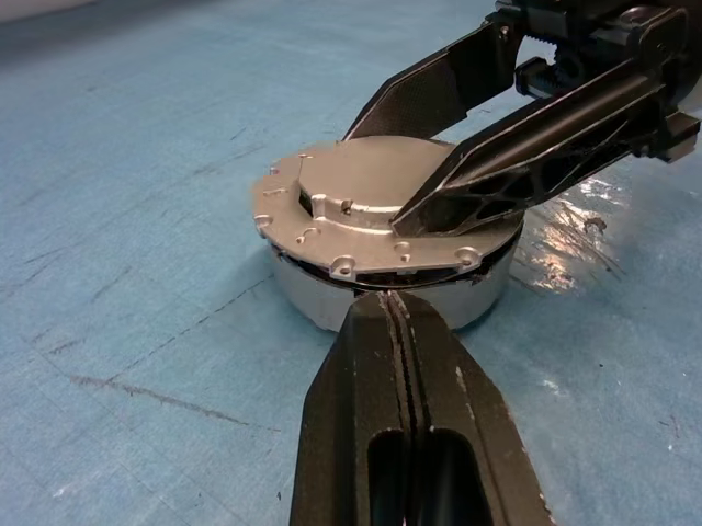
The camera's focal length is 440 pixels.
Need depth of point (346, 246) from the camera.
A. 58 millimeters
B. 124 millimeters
B.
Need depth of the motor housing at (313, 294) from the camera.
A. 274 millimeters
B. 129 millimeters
B.
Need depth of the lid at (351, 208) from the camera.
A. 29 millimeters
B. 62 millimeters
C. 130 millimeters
C.
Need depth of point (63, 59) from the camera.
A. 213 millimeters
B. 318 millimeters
B.
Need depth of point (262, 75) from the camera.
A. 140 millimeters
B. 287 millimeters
B.
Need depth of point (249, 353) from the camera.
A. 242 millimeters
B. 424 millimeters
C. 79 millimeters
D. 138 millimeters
D.
